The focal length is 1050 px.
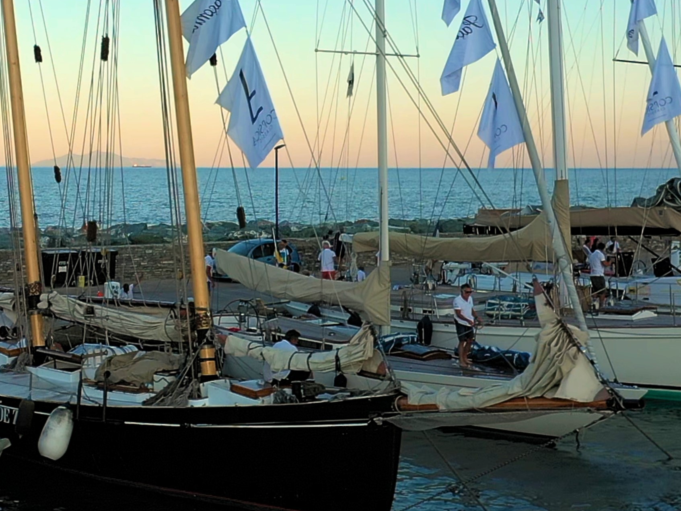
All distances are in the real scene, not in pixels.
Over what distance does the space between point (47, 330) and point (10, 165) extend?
361cm

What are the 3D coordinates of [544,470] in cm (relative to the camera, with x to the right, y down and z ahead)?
(305, 324, 1637)

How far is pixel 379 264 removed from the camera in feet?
53.0

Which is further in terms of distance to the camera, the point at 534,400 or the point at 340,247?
the point at 340,247

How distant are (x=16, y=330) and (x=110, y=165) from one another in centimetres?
332

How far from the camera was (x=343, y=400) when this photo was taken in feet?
40.8

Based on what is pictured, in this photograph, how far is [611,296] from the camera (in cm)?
2437

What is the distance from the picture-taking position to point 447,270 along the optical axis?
3042 centimetres

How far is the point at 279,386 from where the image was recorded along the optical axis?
13.3 metres

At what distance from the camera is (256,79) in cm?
1402

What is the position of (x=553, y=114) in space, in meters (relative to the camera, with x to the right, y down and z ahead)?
(4.05, -2.70, 20.41)

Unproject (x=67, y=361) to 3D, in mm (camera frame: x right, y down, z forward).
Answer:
(-4368, 1704, 16664)

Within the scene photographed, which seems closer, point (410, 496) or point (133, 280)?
point (410, 496)

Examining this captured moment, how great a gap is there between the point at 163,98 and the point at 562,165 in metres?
8.21

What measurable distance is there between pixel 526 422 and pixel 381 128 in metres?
5.97

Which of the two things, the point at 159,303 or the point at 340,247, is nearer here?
the point at 159,303

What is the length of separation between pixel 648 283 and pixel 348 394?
14604 mm

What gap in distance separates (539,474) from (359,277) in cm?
703

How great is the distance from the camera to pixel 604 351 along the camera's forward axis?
18813 mm

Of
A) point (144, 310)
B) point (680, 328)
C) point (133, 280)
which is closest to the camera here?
point (144, 310)

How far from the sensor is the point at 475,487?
1548 centimetres

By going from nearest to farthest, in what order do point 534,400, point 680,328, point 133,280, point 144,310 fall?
point 534,400 < point 144,310 < point 680,328 < point 133,280

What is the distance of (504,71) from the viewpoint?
1923 cm
